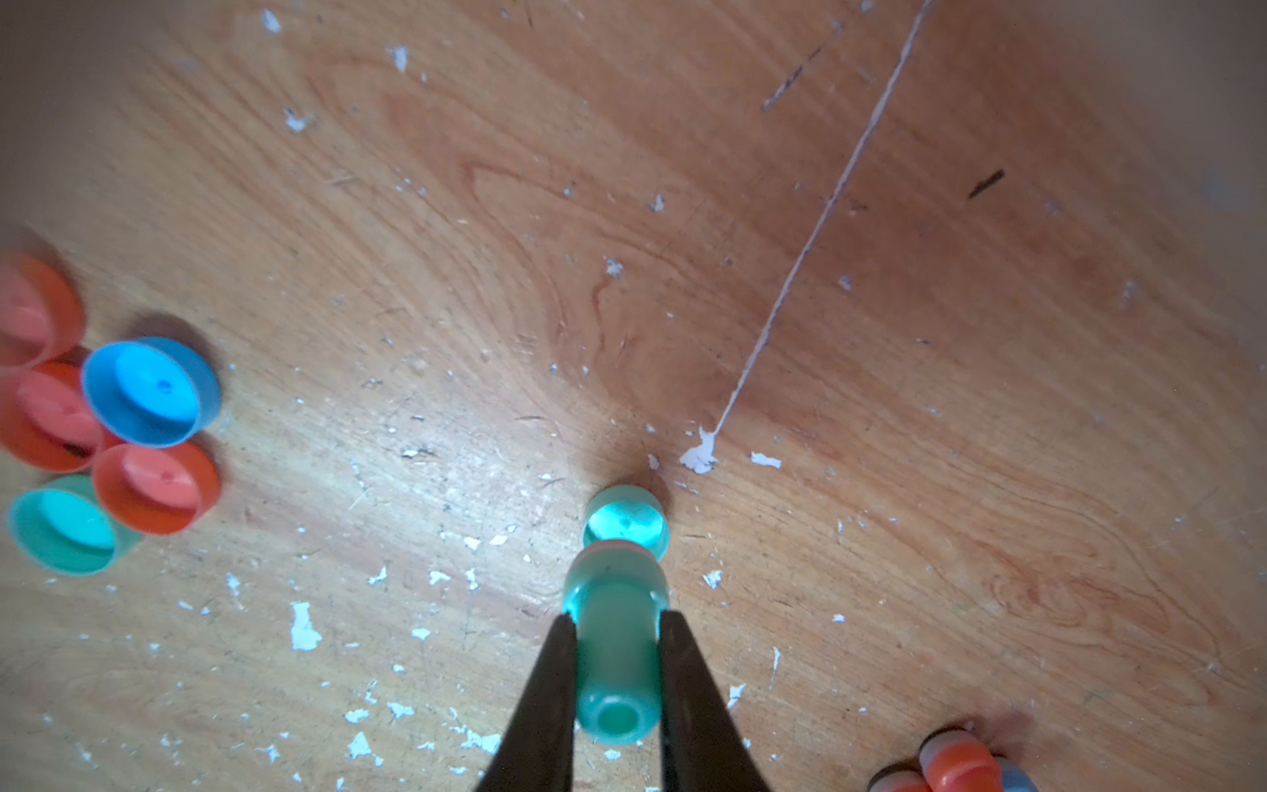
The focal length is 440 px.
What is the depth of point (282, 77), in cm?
9.9
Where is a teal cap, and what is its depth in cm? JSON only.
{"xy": [622, 513], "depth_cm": 13.1}
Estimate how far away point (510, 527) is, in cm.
13.9
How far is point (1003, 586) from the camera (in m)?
0.158
